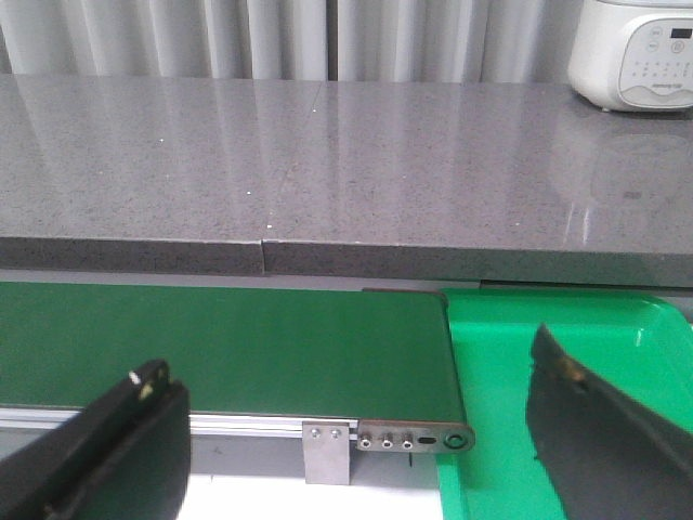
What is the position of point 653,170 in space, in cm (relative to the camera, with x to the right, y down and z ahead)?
(39.7, -9.8, 68.8)

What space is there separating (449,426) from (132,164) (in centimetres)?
53.5

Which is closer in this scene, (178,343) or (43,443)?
(43,443)

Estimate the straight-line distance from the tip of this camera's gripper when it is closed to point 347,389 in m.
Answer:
0.294

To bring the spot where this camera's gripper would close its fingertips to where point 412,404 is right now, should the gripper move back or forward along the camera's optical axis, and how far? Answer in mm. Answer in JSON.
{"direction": "forward", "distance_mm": 272}

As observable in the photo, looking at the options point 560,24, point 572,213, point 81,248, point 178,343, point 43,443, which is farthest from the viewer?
point 560,24

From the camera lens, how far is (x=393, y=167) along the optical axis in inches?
27.48

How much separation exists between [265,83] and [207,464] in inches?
31.70

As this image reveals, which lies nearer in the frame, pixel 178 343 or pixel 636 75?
pixel 178 343

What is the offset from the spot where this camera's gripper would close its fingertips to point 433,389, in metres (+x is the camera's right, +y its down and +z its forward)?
(0.065, 0.074, 0.284)

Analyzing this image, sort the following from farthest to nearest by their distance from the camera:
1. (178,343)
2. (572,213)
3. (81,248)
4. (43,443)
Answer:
(572,213), (81,248), (178,343), (43,443)

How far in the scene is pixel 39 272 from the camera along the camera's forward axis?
0.564 m

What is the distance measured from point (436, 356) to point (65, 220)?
41.3cm

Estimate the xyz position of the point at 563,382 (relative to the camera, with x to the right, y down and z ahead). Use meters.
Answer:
(0.040, 0.025, 0.098)

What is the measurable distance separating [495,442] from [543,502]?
57 mm

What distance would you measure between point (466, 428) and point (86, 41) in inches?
43.07

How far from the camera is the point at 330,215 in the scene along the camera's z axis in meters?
0.584

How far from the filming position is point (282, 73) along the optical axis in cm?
110.9

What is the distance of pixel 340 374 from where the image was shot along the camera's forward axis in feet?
1.358

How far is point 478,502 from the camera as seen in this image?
39.8 cm

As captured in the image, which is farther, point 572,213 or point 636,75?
point 636,75

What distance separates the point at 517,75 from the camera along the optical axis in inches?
42.95

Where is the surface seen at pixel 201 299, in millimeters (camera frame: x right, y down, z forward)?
(-129, 48, 491)

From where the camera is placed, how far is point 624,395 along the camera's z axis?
3.48 inches

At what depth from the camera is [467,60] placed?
107.2cm

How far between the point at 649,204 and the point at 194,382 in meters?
0.522

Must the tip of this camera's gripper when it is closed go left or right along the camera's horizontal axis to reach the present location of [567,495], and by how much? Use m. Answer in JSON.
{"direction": "right", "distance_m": 0.038}
